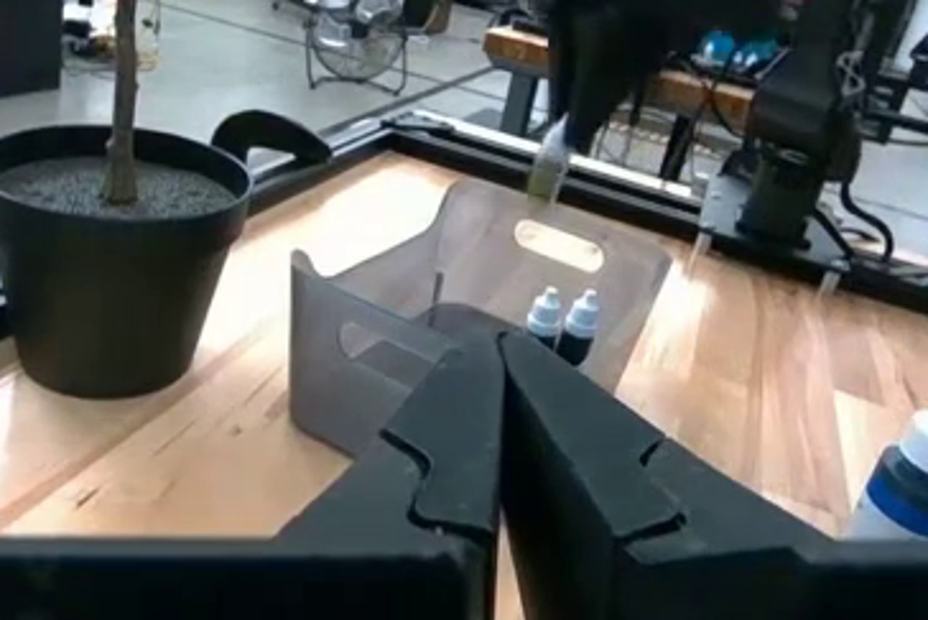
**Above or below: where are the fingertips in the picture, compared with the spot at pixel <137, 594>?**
In the picture, the fingertips are above the spot at pixel <137, 594>.

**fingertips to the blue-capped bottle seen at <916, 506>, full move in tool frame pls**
I'd say 17.0 cm right, 14.4 cm down and 15.7 cm forward.

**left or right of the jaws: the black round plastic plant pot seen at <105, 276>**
From what I can see, left.

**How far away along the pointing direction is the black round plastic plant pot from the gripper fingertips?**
The black round plastic plant pot: 21.8 cm.

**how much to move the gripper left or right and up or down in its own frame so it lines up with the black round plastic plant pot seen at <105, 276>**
The sideways and vertical offset from the gripper's axis to the black round plastic plant pot seen at <105, 276> is 14.7 cm left and 7.8 cm down.

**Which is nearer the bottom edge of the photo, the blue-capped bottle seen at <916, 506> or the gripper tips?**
The blue-capped bottle seen at <916, 506> is nearer the bottom of the photo than the gripper tips.

